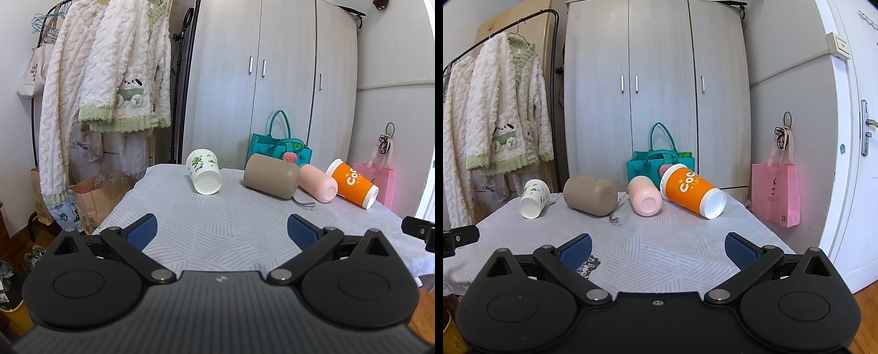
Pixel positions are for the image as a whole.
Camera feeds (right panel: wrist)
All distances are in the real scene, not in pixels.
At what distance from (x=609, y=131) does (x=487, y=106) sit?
0.611 m

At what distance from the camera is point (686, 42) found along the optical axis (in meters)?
0.968

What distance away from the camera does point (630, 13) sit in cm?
87.9

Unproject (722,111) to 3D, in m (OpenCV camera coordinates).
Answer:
(0.345, -0.372, 1.079)

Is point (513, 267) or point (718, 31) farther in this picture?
point (718, 31)

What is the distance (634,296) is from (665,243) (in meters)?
0.250

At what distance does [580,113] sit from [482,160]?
55.5 centimetres

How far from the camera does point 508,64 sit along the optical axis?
0.590 m

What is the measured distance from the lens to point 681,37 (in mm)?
957

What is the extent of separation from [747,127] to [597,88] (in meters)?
0.872

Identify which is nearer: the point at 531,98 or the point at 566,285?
the point at 566,285

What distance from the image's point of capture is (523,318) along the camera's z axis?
1.43 inches

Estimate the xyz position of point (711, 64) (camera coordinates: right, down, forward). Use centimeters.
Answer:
(28.4, -63.5, 101.4)

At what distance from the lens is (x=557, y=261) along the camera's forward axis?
0.071m

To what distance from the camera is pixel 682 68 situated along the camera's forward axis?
0.997 m

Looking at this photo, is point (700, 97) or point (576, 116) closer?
point (576, 116)

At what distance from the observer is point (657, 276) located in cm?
22.0

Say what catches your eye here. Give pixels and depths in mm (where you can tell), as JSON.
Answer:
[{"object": "teal bag", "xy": [658, 165], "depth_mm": 875}, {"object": "orange cup", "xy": [692, 191], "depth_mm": 388}, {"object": "tan cup", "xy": [590, 196], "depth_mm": 372}, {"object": "pink bag", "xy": [776, 194], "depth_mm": 807}, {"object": "grey wardrobe", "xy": [658, 93], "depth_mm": 1007}, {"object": "white door", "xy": [861, 148]}]
